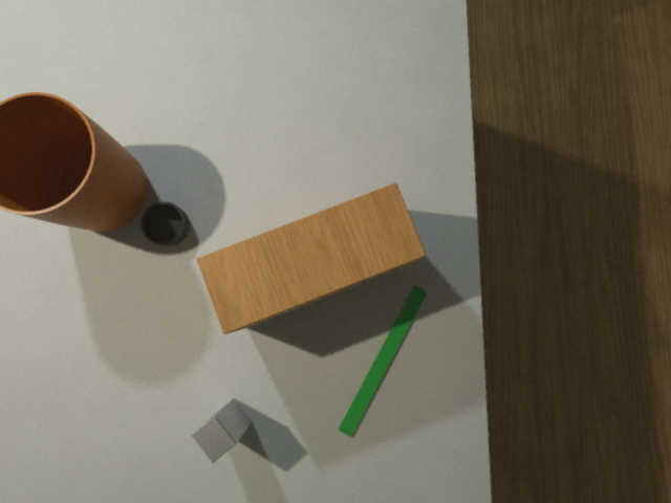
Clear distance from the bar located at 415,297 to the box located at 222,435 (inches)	3.9 in
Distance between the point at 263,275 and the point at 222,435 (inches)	6.4 in
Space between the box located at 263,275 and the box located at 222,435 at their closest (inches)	3.2 in
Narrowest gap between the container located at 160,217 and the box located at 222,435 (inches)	7.6 in
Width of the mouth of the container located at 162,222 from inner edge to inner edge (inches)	1.8 in
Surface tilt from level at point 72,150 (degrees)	85 degrees
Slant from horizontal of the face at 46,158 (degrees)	87 degrees
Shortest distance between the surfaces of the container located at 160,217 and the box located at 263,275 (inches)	2.4 in
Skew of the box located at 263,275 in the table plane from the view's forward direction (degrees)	66 degrees
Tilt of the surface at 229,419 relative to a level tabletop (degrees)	90 degrees
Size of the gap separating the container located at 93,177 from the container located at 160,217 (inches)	0.5 in
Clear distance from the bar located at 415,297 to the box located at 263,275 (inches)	1.0 in
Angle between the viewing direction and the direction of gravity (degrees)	6 degrees
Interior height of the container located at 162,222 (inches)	0.6 in
